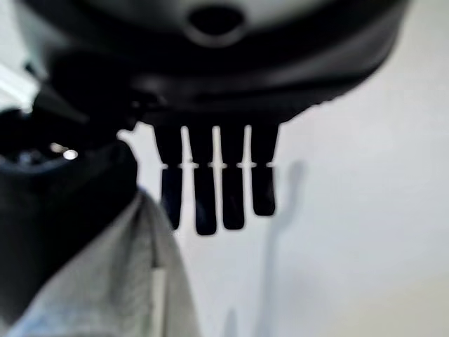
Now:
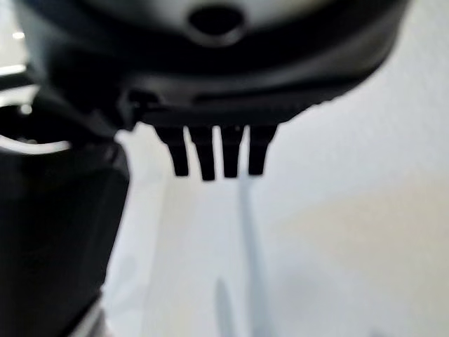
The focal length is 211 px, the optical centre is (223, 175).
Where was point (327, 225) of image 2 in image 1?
[330, 283]
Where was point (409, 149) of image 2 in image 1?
[412, 241]
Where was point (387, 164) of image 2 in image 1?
[391, 248]
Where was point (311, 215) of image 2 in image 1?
[319, 270]
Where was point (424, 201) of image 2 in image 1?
[412, 290]
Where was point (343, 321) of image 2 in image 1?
out of view
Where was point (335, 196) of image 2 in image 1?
[343, 260]
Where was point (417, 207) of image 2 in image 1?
[405, 294]
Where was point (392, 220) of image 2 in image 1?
[383, 298]
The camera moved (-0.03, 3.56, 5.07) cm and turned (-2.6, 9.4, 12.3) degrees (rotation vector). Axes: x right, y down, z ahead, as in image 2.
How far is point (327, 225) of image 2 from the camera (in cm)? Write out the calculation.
Same point in image 1: (330, 283)
Lens distortion: small
Without the rotation = (330, 283) rotated by (2.6, -9.4, -12.3) degrees = (305, 245)
Disparity in x = 305 - 327 = -22 px
Pixels from centre = 305 - 223 = 82 px
Depth = (focal length · move right - pixels from centre · move ahead) / disparity = (211 · (-0.03) - 82 · 5.07) / (-22) = (-6.33 - 415.74) / (-22) = -422.07 / (-22) = 19.2 cm
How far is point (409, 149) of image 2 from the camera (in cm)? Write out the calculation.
Same point in image 1: (412, 241)
Lens distortion: small
Without the rotation = (412, 241) rotated by (2.6, -9.4, -12.3) degrees = (363, 191)
Disparity in x = 363 - 409 = -46 px
Pixels from centre = 363 - 223 = 140 px
Depth = (focal length · move right - pixels from centre · move ahead) / disparity = (211 · (-0.03) - 140 · 5.07) / (-46) = (-6.33 - 709.8) / (-46) = -716.13 / (-46) = 15.6 cm
